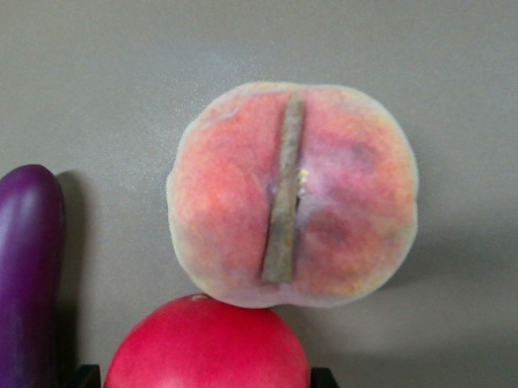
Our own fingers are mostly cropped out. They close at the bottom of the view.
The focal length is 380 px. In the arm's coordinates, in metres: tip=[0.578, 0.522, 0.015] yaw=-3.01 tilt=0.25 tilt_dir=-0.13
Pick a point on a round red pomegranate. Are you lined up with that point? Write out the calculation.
Round red pomegranate: at (206, 385)
Where the gripper would land: (208, 377)
Offset right in the image ≈ 0.013 m
Offset up in the image ≈ 0.017 m, ignoring height (the point only appears below the landing spot because of the viewpoint)
Image right, in the arm's axes = (cos(yaw), sin(yaw)) = (cos(-3.01), sin(-3.01)) = (-0.991, -0.131)
Image up, in the arm's axes = (-sin(yaw), cos(yaw)) = (0.131, -0.991)
Move = offset right * image right + offset up * image up = 0.013 * (-0.991, -0.131) + 0.017 * (0.131, -0.991) = (-0.011, -0.019) m
New position = tip + move = (0.578, 0.522) + (-0.011, -0.019) = (0.567, 0.503) m
Length of the move = sqrt((-0.011)^2 + (-0.019)^2) = 0.022 m
Lined up (within 0.02 m)? 0.022 >= 0.02, so no
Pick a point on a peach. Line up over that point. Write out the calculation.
Peach: at (355, 216)
Where the gripper would land: (208, 377)
Offset right in the image ≈ 0.056 m
Offset up in the image ≈ 0.068 m
Image right, in the arm's axes = (cos(yaw), sin(yaw)) = (cos(-3.01), sin(-3.01)) = (-0.991, -0.131)
Image up, in the arm's axes = (-sin(yaw), cos(yaw)) = (0.131, -0.991)
Move = offset right * image right + offset up * image up = 0.056 * (-0.991, -0.131) + 0.068 * (0.131, -0.991) = (-0.047, -0.075) m
New position = tip + move = (0.578, 0.522) + (-0.047, -0.075) = (0.531, 0.447) m
Length of the move = sqrt((-0.047)^2 + (-0.075)^2) = 0.089 m
Already lined up (within 0.02 m)? 0.089 >= 0.02, so no
